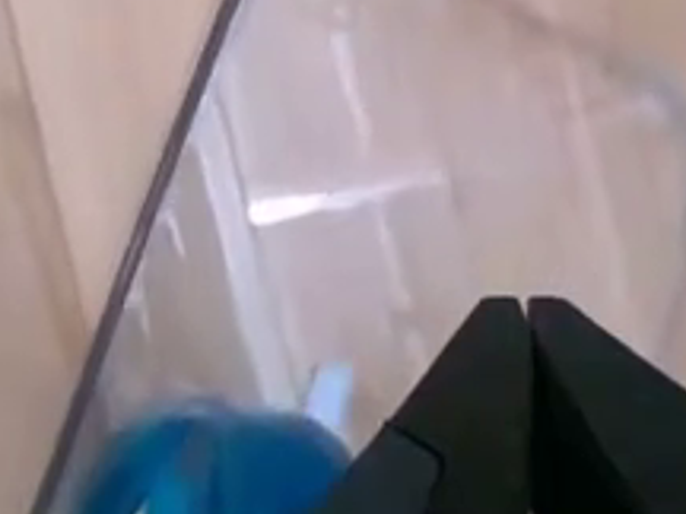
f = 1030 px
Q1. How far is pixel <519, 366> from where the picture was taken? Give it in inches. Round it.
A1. 3 inches

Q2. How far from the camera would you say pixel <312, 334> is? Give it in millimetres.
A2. 247 millimetres

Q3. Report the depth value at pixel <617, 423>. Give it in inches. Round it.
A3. 3 inches

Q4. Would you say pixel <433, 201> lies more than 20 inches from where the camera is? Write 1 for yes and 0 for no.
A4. 0

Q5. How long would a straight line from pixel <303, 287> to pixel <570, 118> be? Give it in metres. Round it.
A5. 0.09 metres

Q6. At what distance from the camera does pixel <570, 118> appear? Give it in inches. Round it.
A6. 11 inches

